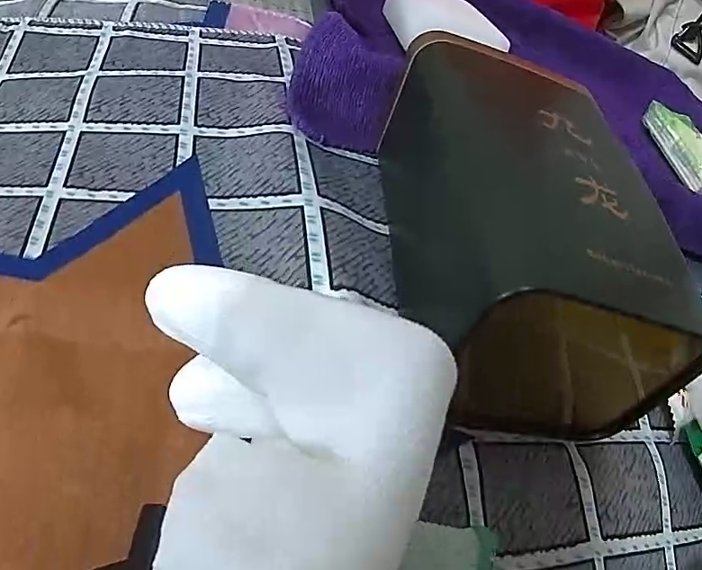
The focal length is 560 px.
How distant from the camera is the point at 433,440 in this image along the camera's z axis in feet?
0.257

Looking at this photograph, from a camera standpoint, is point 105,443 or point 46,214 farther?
point 46,214

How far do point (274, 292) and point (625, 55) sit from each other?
0.437 meters

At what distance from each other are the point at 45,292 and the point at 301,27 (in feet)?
0.712

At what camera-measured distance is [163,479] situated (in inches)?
4.59

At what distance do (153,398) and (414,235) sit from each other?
9.0 cm

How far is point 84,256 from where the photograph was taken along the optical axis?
0.484ft

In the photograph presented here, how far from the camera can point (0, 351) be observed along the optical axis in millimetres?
121

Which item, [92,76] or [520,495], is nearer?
[520,495]

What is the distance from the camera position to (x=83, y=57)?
8.48 inches

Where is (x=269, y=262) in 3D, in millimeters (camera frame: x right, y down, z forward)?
(-25, -7, 168)

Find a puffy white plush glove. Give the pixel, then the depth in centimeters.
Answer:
[278, 532], 6.6 centimeters

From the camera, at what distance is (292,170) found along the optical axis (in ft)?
0.637

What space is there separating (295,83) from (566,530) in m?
0.178

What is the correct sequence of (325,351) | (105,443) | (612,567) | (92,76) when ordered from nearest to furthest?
(325,351) < (105,443) < (612,567) < (92,76)

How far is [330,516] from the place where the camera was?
2.67 inches

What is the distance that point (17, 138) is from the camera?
0.569 ft

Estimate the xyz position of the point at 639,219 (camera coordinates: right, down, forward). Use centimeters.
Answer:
(8.4, -2.2, 14.4)
